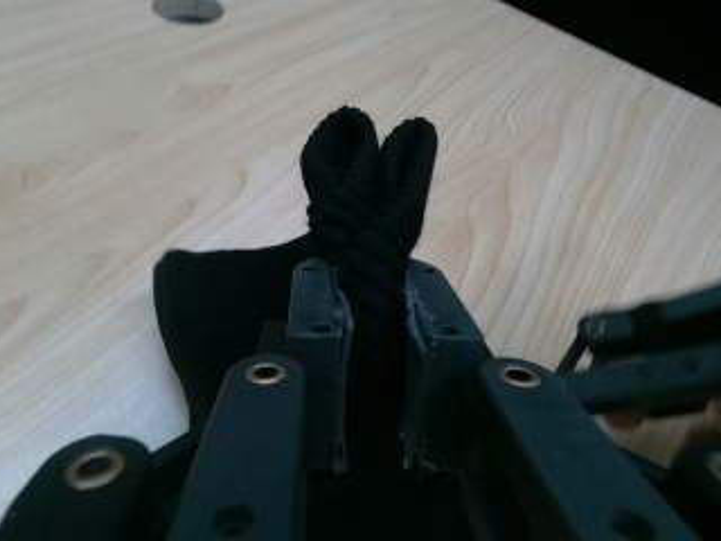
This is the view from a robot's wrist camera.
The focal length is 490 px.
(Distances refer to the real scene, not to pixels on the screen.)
distance point <501, 172> and point <363, 190>
A rough figure will do. 21 centimetres.
am i right that point <528, 395> is further from camera than point <679, 370>
(Y/N) N.
How far is it from point <528, 395> over to point <679, 370>? A rough figure will do. 9 centimetres.
distance from camera to point <501, 172>? A rough figure will do. 29 centimetres.
How far away does point <285, 28> sit from the point where this was shot? A rough figure will do. 35 centimetres.
Looking at this photo, what's the depth of point <363, 190>? A rough figure will do. 11 centimetres.
What distance is point <499, 185> from the camera at? A rough figure will do. 29 centimetres.
Depth estimate for point <158, 485>, please. A rough figure will do. 6 centimetres.
